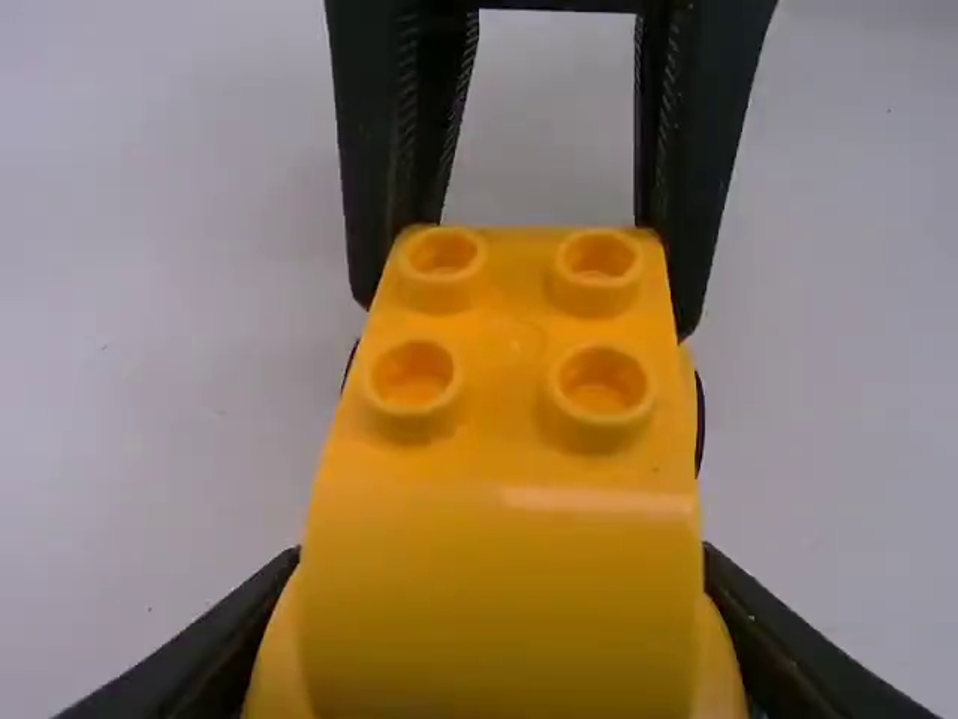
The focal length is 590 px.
Q: What translation, sideways and vertical only, points the jaws at the yellow block located at 500,568, in cm? Format: JSON Positive means right and down.
A: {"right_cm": 0.0, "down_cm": -3.5}
Q: Can you tell how far the yellow block located at 500,568 is from the camera, in cm? Format: JSON
A: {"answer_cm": 5.0}
